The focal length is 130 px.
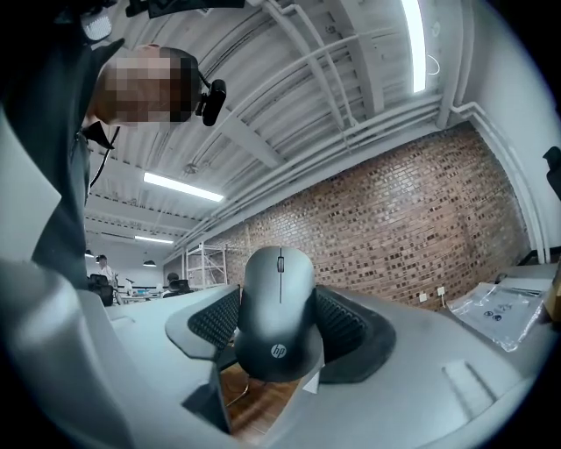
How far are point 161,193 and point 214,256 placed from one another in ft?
6.894

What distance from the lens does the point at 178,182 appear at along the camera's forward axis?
143.9 cm

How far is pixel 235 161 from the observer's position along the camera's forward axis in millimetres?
2099

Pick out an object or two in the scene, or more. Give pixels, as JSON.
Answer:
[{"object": "computer mouse", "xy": [280, 309]}]

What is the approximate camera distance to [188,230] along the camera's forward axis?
346.2 cm

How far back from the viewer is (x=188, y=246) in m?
4.460

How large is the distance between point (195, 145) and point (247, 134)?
0.837m

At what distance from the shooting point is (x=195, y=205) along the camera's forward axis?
9.774ft

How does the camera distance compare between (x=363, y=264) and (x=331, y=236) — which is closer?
(x=363, y=264)

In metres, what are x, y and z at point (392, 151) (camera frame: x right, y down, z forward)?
(1.680, -1.059, 1.472)

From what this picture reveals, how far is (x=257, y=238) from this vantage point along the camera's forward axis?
2.628 metres

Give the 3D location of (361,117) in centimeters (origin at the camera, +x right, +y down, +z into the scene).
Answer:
(130.7, -166.9, 158.0)

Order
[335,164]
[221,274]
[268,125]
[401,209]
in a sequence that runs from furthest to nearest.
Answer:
1. [221,274]
2. [335,164]
3. [268,125]
4. [401,209]

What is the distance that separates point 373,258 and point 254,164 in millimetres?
2371

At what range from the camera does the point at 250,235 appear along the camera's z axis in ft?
9.062

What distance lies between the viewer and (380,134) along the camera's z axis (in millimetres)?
1392

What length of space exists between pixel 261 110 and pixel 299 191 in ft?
4.498

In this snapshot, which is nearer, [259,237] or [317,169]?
[317,169]
